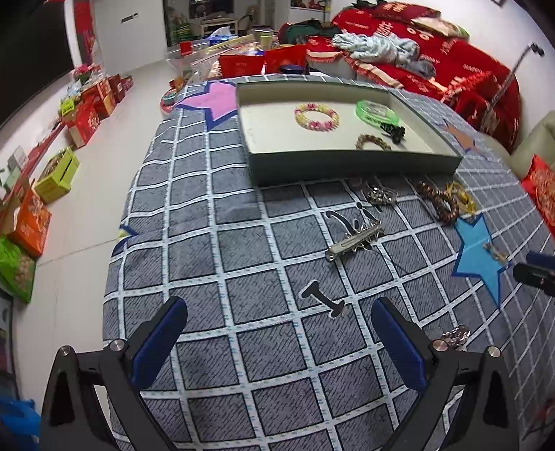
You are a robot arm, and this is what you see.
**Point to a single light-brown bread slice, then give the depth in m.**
The camera can't see the single light-brown bread slice from here.

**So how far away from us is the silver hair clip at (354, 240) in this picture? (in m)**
Looks like 0.166 meters.

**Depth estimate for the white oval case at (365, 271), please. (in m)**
I can't find the white oval case in this picture.

